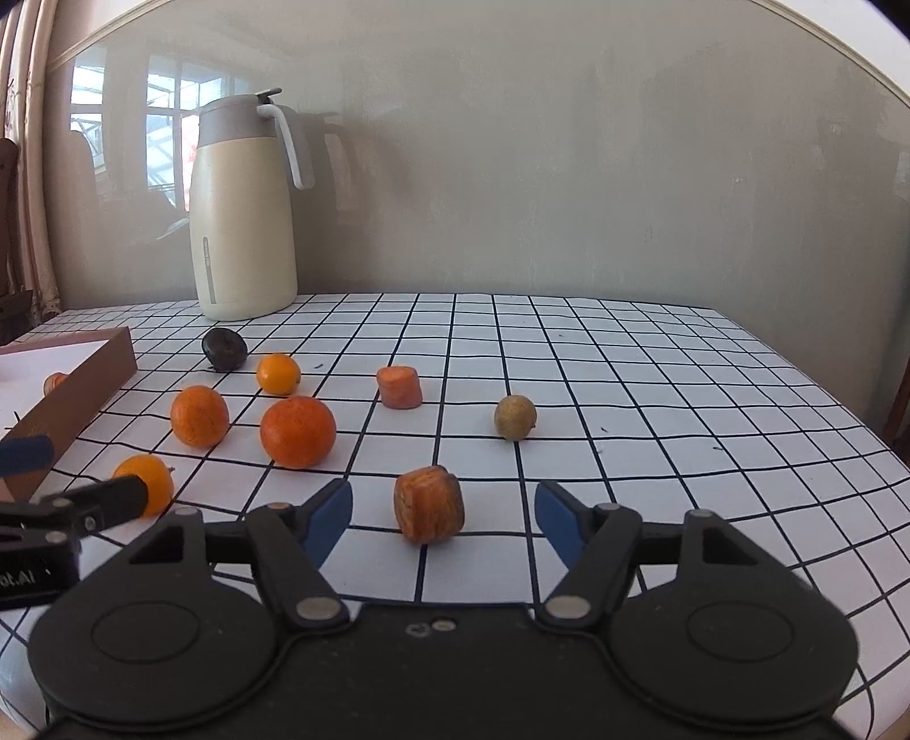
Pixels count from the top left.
Suppose scene points in front of the lens get negative z values. Which object's z is the minimum of the two, the small brownish-green fruit at pixel (515, 416) or the carrot chunk?
the small brownish-green fruit
After turning this image a quarter turn clockwise, is the carrot chunk below or above the dark fruit at pixel (225, 349)?
below
A hand reaching in from which edge of the photo is less likely to knock the dark fruit at pixel (225, 349), right or left?
right
Which fits the blank to make this false, closer to or farther from: 'the carrot chunk is ___ the camera than the dark fruit at pixel (225, 349)'?
farther from
Cutting away the image from the top down, is the dark fruit at pixel (225, 349) gone before the carrot chunk?
yes
Plotting raw top-origin pixel (x, y) centers on a standard y-up chart, which point sits nearer the chart's bottom, the carrot chunk or the dark fruit at pixel (225, 349)?
the dark fruit
